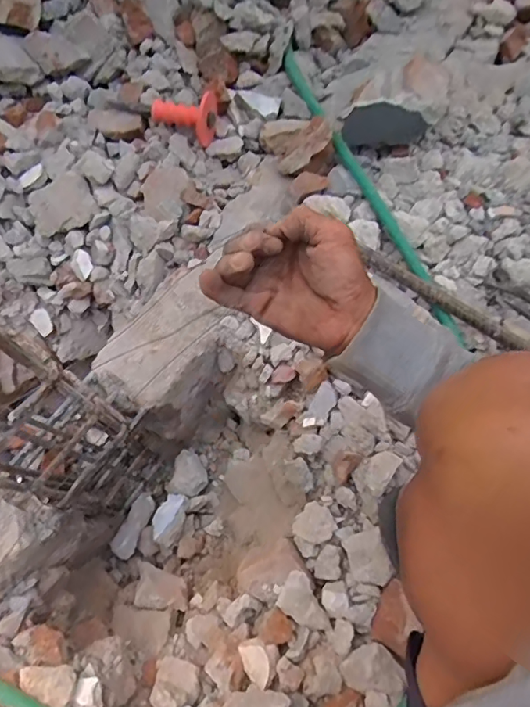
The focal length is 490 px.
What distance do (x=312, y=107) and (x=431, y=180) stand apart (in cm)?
21.4

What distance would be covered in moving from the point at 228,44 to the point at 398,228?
1.336 ft

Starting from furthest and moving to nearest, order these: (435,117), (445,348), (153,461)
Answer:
(153,461) → (435,117) → (445,348)

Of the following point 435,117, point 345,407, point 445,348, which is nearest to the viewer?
point 445,348

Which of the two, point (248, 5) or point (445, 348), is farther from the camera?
point (248, 5)

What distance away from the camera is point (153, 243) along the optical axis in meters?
0.733

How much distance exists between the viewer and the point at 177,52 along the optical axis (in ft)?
2.577

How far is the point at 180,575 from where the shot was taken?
2.515ft

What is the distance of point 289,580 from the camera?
0.619m

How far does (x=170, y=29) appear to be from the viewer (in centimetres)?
77.9

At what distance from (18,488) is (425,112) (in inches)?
28.33

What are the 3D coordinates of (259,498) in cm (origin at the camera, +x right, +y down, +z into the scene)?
(-0.9, 21.5, 73.3)

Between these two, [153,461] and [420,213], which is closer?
[420,213]

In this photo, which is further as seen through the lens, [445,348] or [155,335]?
[155,335]

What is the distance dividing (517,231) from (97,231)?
63.8cm

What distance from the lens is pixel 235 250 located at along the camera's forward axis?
388mm

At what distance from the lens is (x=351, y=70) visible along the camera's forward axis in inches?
32.41

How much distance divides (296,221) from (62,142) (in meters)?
0.563

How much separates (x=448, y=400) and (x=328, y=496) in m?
0.456

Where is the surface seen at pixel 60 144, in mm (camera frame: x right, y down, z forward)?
(-317, -324, 766)

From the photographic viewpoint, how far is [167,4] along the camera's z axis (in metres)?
0.777

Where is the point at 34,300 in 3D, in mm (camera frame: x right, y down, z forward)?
(-368, -84, 789)

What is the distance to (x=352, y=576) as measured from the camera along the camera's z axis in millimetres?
623
